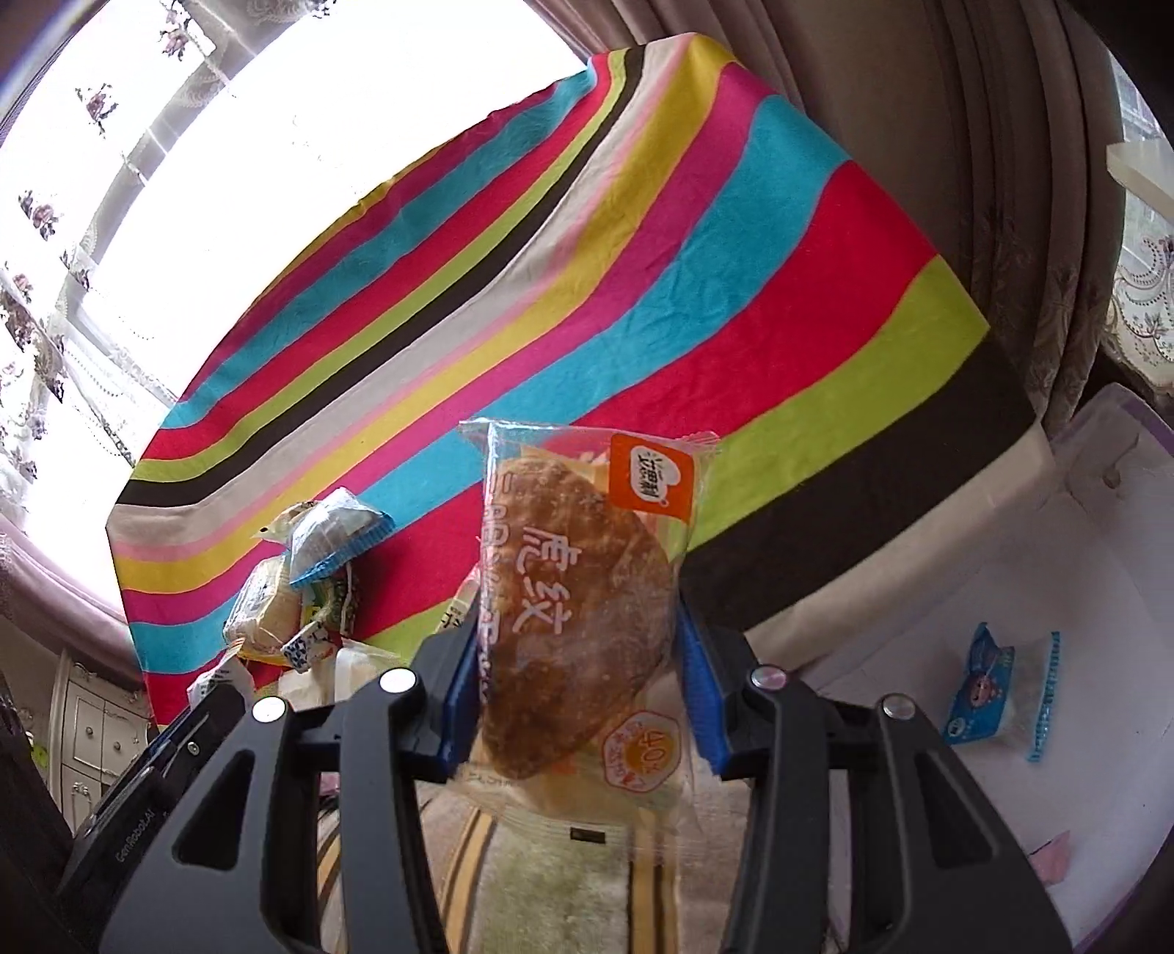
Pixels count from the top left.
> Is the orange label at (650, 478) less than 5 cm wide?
yes
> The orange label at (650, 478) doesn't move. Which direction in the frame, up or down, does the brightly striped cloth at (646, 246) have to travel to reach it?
down
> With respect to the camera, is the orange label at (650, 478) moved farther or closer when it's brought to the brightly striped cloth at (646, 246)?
farther
